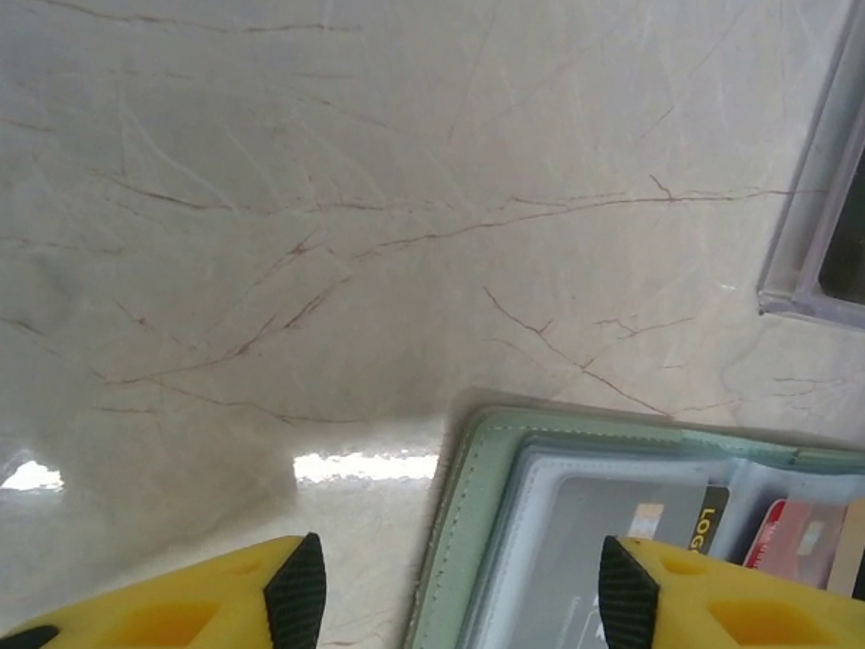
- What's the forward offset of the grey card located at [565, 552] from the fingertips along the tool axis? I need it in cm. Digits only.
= 2.4
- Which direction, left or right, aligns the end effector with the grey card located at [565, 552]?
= right
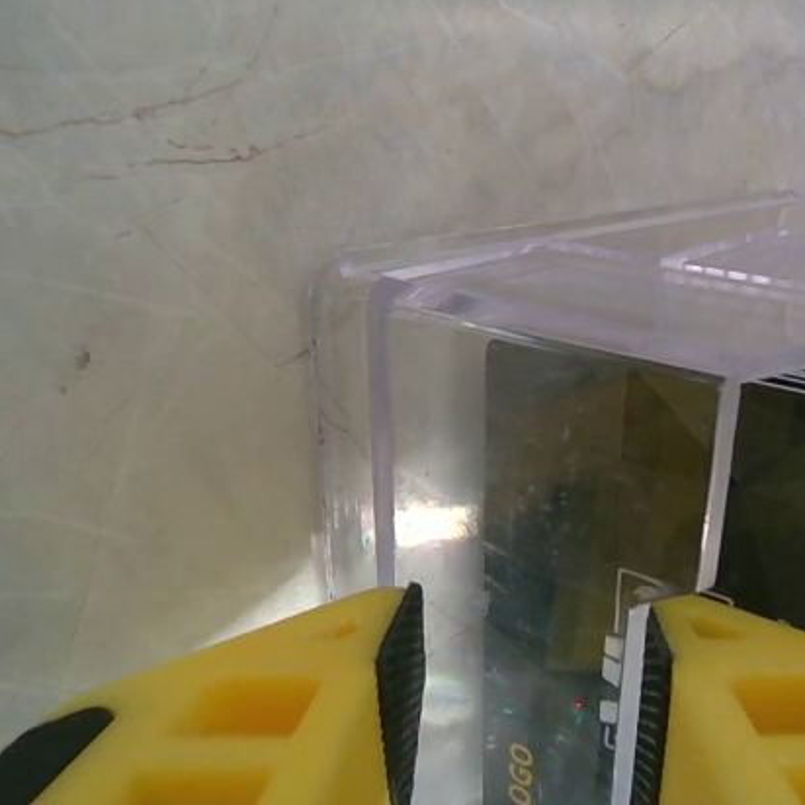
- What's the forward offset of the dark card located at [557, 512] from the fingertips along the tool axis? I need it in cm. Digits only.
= 1.3
